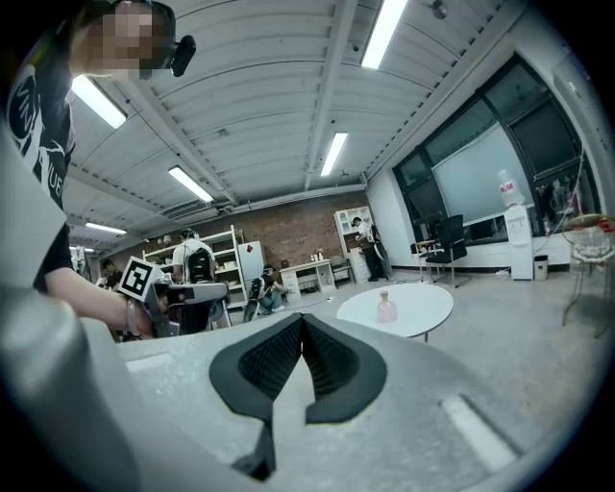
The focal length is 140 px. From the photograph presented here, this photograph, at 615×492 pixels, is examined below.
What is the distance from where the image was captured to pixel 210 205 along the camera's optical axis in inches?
121.98

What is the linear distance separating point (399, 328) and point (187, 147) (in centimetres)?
265.0

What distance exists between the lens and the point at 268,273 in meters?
2.671

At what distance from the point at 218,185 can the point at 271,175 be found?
1.140 metres

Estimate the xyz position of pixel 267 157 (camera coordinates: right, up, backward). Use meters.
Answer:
(-0.693, 1.525, -2.391)

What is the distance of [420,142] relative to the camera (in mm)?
2143

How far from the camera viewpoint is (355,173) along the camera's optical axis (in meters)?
3.726

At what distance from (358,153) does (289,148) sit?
1572 millimetres

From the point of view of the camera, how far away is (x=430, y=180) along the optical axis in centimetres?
225.8

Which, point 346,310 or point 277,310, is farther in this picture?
point 277,310

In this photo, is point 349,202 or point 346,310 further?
point 349,202

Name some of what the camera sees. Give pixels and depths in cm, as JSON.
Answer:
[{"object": "table", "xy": [423, 303], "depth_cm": 45.0}]

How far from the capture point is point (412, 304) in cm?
48.1

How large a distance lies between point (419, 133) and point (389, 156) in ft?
2.791

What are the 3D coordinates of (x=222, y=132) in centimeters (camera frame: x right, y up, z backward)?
(-114.6, 149.8, -156.0)

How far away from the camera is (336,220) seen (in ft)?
12.369

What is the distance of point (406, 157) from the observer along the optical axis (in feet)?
8.595
